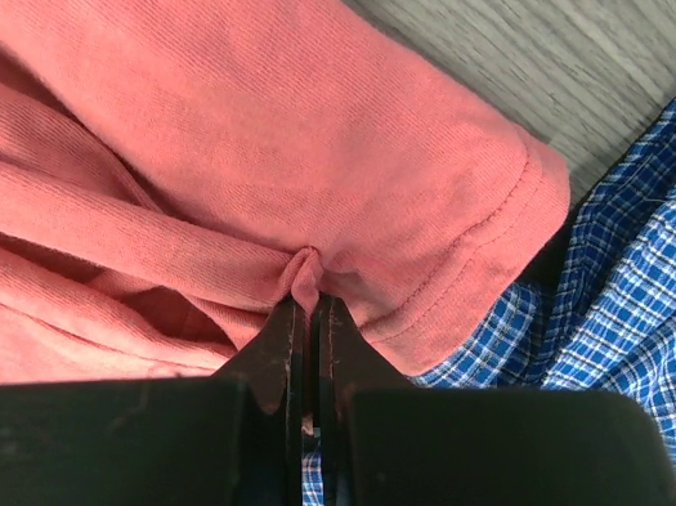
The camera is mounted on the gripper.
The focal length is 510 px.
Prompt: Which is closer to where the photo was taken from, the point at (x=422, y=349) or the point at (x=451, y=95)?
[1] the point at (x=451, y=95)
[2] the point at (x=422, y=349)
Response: [1]

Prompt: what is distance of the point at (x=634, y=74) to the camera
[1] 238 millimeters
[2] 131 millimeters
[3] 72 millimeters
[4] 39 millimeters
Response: [2]

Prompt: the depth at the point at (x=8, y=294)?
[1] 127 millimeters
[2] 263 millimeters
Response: [1]

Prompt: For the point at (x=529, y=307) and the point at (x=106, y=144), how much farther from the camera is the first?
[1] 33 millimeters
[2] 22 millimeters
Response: [1]

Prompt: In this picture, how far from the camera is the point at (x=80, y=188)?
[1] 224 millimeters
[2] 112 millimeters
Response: [2]

